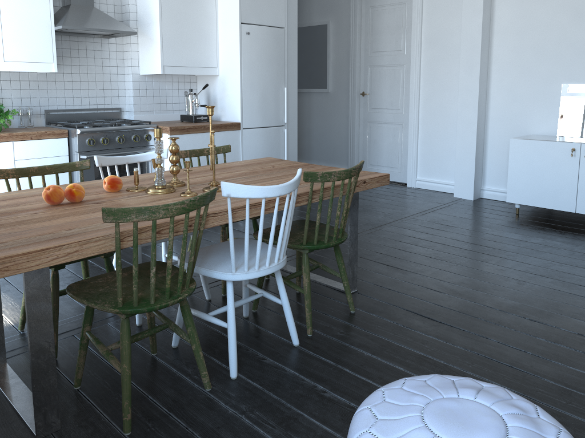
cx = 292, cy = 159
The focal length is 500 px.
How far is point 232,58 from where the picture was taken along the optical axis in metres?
4.81

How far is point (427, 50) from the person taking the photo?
5839 millimetres

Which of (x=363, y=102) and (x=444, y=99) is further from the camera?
(x=363, y=102)

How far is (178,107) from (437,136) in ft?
9.69

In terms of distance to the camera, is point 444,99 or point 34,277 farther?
point 444,99

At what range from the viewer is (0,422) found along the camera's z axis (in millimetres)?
1829

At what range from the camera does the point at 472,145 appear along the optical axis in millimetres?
5363

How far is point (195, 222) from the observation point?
1866 mm

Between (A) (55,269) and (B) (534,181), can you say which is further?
(B) (534,181)

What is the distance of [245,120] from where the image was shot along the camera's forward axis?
486cm

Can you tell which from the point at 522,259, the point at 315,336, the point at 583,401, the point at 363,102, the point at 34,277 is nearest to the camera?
the point at 34,277

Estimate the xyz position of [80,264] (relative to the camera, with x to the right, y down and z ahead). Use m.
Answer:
(-1.46, 0.73, 3.47)

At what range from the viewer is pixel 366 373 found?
7.01 ft

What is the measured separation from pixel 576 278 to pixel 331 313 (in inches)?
65.9

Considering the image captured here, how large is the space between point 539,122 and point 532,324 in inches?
119

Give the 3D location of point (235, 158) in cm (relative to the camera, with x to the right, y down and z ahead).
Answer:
(-55, -1, 482)

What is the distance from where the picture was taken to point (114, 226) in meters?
1.79

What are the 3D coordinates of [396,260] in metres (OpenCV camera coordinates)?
(0.73, 0.72, 3.53)

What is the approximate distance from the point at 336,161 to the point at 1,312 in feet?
17.0

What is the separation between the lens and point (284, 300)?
2338 mm

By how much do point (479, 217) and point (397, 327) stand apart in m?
2.50

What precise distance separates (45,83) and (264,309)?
2908 millimetres

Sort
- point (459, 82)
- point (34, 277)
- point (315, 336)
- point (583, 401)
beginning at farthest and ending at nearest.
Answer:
point (459, 82) → point (315, 336) → point (583, 401) → point (34, 277)
